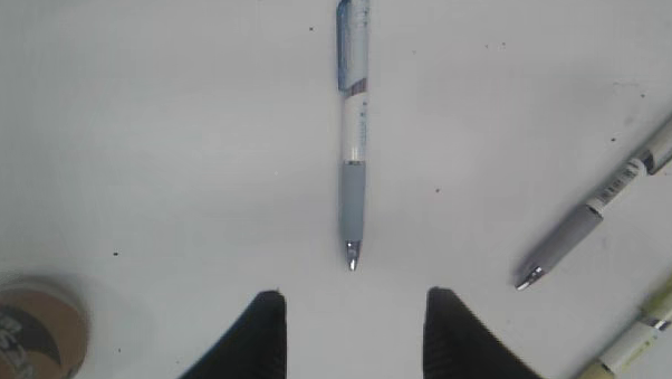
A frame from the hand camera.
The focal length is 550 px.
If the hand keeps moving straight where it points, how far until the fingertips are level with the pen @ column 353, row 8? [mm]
176 millimeters from the fingertips.
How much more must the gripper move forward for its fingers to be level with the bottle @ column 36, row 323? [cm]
That'd be 10.2 centimeters.
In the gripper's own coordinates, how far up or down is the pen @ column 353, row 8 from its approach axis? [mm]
In the gripper's own frame, the vertical correction needed to align with the pen @ column 353, row 8 is 57 millimeters up.
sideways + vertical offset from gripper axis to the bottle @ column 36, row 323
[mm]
It's 138 millimeters left and 71 millimeters down in the gripper's frame.
